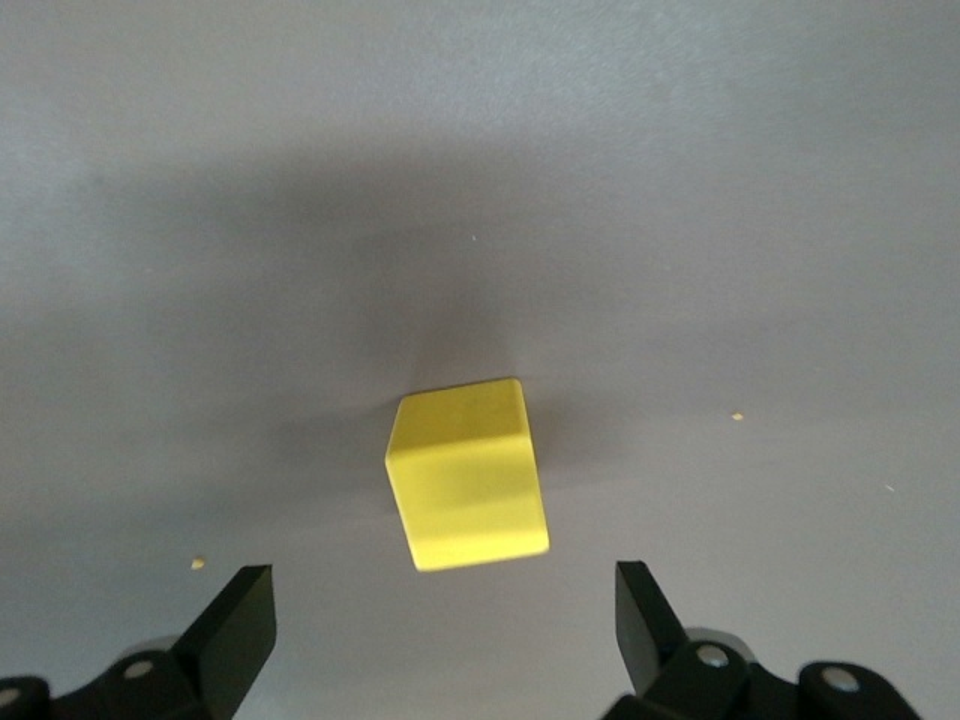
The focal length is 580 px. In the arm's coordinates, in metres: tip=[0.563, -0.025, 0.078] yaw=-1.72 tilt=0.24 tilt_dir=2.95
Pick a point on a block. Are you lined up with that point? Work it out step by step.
Block: at (468, 476)
Spot straight below the gripper: (452, 499)
Offset right in the image ≈ 0.006 m
Offset up in the image ≈ 0.009 m
Image right, in the arm's axes = (cos(yaw), sin(yaw)) = (cos(-1.72), sin(-1.72)) = (-0.149, -0.989)
Image up, in the arm's axes = (-sin(yaw), cos(yaw)) = (0.989, -0.149)
Move = offset right * image right + offset up * image up = 0.006 * (-0.149, -0.989) + 0.009 * (0.989, -0.149) = (0.008, -0.007) m
Target = tip + move = (0.563, -0.025) + (0.008, -0.007) = (0.571, -0.032) m
Length of the move = sqrt(0.008^2 + (-0.007)^2) = 0.011 m
Lined up (within 0.02 m)? 0.011 < 0.02, so yes
